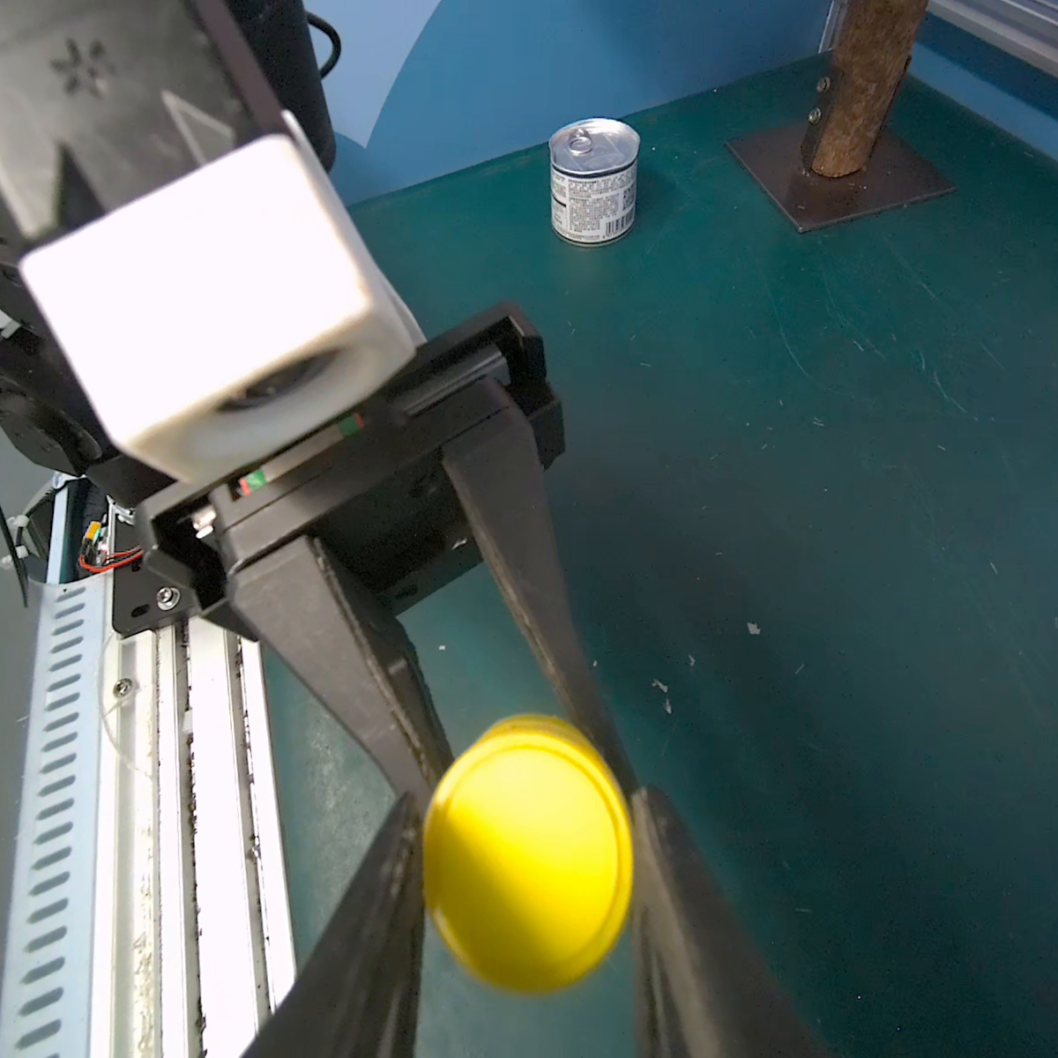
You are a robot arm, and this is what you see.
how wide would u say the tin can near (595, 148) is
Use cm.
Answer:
6.9cm
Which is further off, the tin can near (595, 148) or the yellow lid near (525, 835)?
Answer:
the tin can
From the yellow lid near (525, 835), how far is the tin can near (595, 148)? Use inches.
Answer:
20.0in
